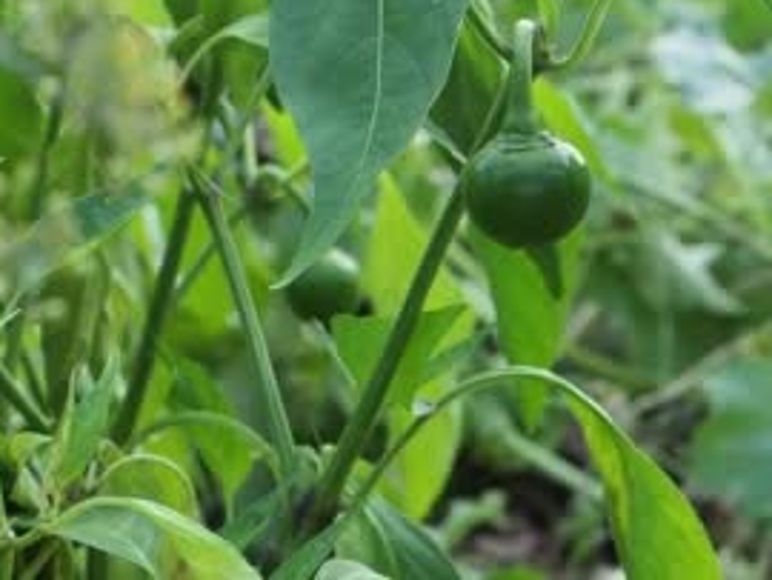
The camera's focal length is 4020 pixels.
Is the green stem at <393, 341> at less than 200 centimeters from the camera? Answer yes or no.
yes

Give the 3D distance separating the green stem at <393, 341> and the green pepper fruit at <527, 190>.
My estimate is 5.3 centimeters.

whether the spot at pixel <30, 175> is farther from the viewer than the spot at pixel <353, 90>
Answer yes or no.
yes

